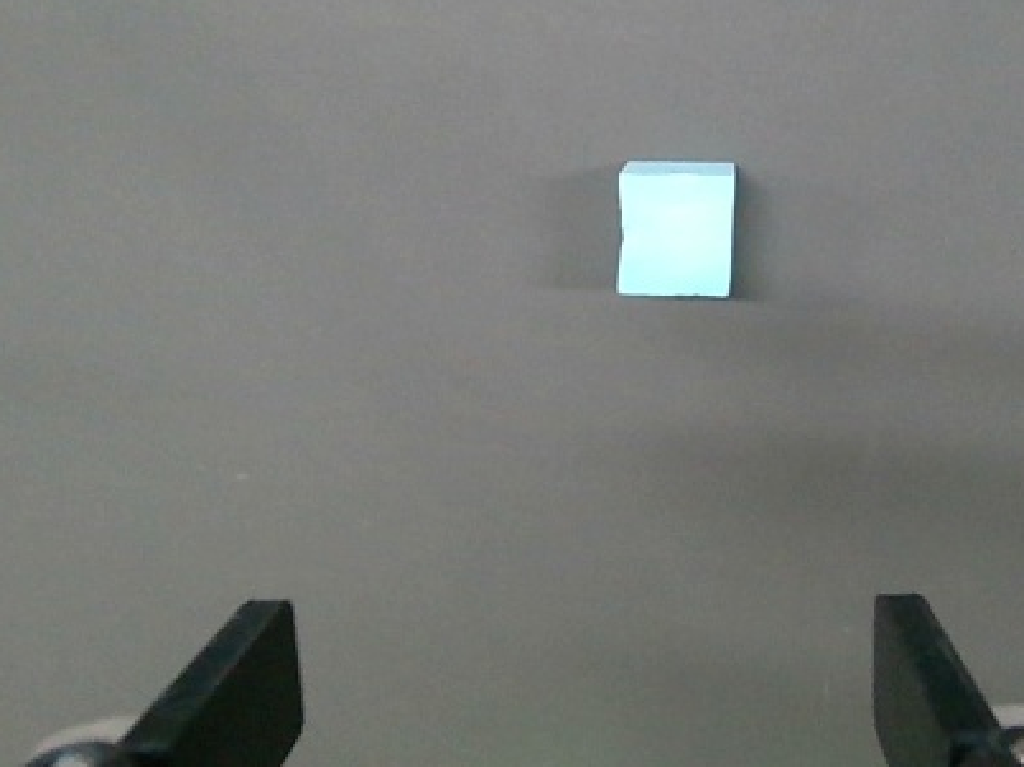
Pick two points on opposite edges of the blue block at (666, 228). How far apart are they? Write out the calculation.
Actual size ≈ 5.5 cm
Opposite edges: (621, 228), (733, 230)
Apparent size = √((733 − 621)² + (230 − 228)²) = 112 px
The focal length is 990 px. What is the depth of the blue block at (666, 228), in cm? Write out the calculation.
Depth = focal length × actual size ÷ apparent size = 990 × 5.5 ÷ 112 = 48.6 cm
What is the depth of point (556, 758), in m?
0.64
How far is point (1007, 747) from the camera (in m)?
0.11
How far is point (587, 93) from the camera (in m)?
0.54
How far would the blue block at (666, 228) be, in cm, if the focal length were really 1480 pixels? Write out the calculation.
Depth = focal length × actual size ÷ apparent size = 1480 × 5.5 ÷ 112 = 72.7 cm
